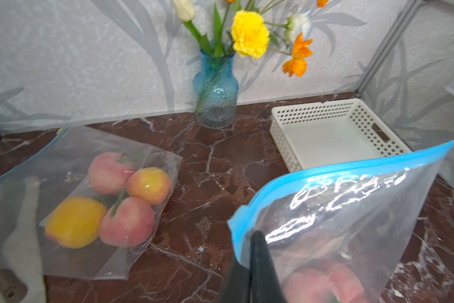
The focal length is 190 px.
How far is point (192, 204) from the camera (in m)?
0.40
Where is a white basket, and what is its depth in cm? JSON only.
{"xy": [330, 132], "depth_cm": 61.9}
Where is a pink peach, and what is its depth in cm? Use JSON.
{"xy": [126, 229], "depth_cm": 29.3}
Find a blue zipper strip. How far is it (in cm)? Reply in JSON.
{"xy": [391, 163], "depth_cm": 13.7}
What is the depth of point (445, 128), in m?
0.63
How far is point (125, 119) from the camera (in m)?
0.51
